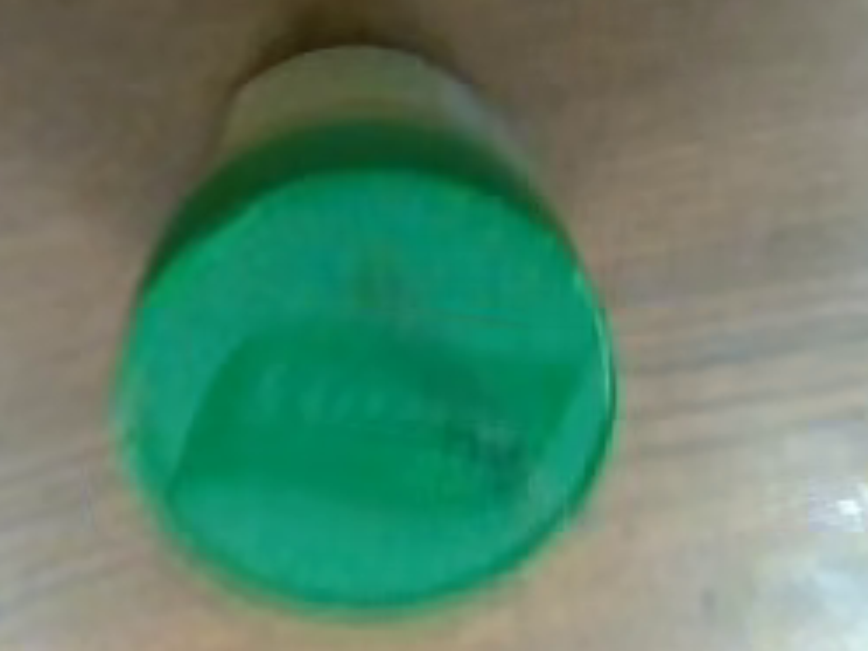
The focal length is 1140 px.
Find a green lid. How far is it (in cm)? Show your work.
Position in the image: (369, 355)
Opposite edges: (124, 365), (610, 365)
Size in pixels = 610 - 124 = 486 px
Actual size ≈ 6.0 cm
Depth = focal length * actual size / size in pixels = 1140 * 6.0 / 486 = 14.1 cm
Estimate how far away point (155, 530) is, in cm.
23.7
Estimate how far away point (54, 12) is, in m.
0.197
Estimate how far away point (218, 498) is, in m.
0.140
